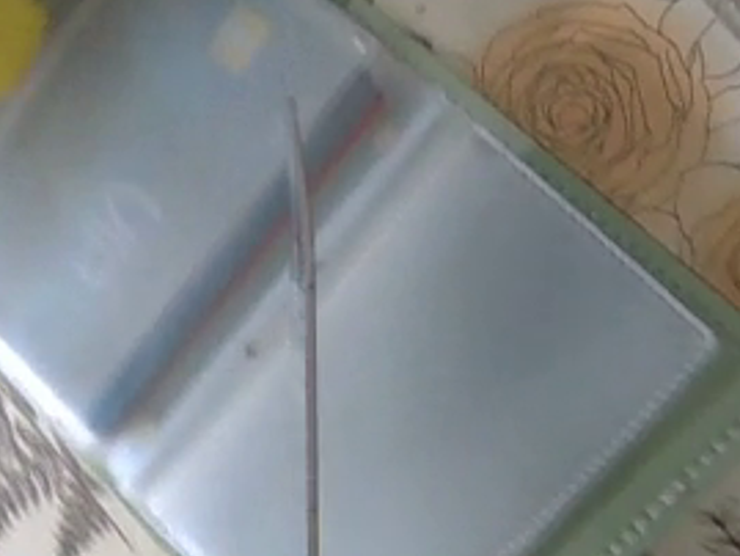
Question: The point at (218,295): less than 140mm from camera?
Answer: No

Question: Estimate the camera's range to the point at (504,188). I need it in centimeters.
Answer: ~18.2cm

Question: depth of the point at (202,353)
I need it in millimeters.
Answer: ~197mm

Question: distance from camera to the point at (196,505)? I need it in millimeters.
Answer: ~198mm

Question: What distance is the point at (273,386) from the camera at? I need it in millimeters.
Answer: ~193mm

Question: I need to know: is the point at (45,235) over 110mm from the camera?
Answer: Yes

